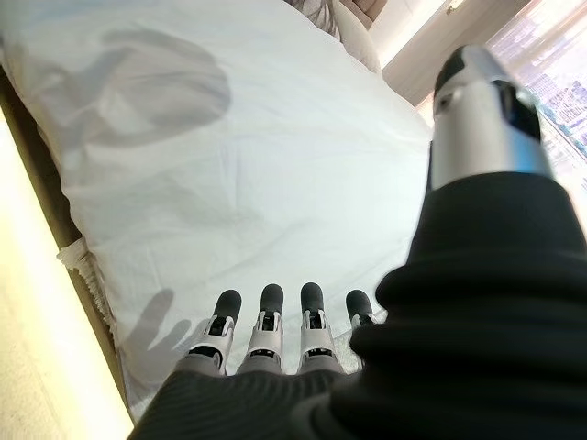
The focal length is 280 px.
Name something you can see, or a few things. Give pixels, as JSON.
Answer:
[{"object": "pillows", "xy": [353, 32]}]

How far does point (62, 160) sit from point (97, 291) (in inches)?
6.21

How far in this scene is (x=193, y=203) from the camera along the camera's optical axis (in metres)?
0.302

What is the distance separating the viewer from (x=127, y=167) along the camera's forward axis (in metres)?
0.302

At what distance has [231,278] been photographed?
31.2 cm

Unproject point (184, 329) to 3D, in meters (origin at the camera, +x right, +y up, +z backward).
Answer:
(-0.117, -0.114, -0.308)

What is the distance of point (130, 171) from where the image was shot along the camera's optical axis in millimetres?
302

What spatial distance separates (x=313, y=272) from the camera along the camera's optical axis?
1.017 feet

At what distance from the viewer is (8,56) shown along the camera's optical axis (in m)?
0.300

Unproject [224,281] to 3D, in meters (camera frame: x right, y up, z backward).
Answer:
(-0.075, -0.063, -0.313)

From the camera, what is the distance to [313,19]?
1.164m

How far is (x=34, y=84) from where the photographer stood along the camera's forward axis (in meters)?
0.296
